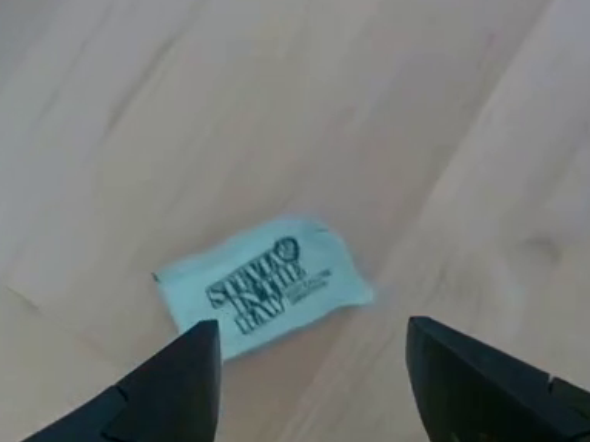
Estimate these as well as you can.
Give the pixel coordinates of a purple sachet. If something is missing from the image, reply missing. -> missing
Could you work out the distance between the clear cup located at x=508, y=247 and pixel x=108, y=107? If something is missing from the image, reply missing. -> missing
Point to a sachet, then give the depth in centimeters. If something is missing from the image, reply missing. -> x=261, y=287, 14.3 centimetres
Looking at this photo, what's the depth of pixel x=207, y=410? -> 8.9 centimetres from the camera.
